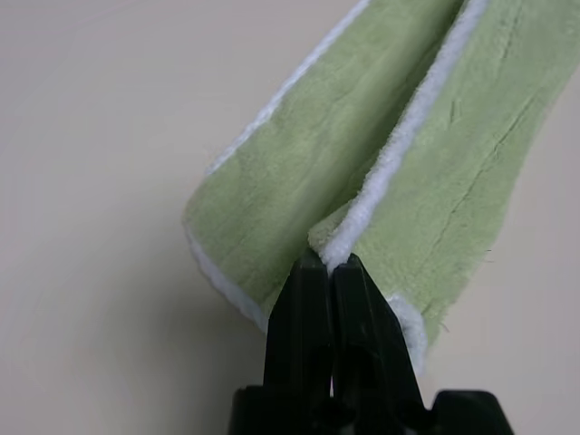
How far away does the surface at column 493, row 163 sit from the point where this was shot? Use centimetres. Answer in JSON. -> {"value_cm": 18}
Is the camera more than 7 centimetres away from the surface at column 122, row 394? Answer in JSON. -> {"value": true}
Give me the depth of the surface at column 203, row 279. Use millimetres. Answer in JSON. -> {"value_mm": 181}
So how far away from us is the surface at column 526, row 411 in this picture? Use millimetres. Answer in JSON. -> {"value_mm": 162}
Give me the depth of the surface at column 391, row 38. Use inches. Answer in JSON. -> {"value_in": 8}
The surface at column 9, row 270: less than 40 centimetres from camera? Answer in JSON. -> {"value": true}
